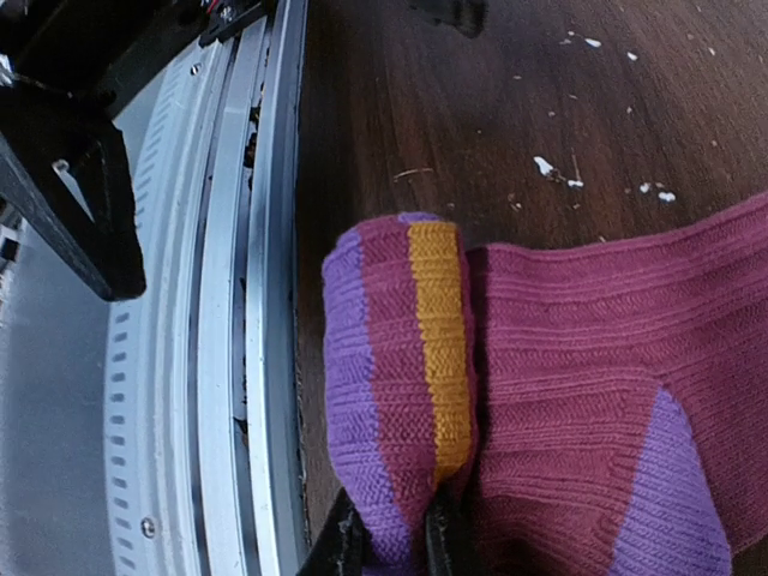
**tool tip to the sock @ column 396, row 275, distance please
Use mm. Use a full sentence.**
Measured at the fingertips, my distance to the sock @ column 396, row 275 is 57 mm.

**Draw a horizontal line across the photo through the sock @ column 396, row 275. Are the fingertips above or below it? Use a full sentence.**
The fingertips appear below the sock @ column 396, row 275 in the photo.

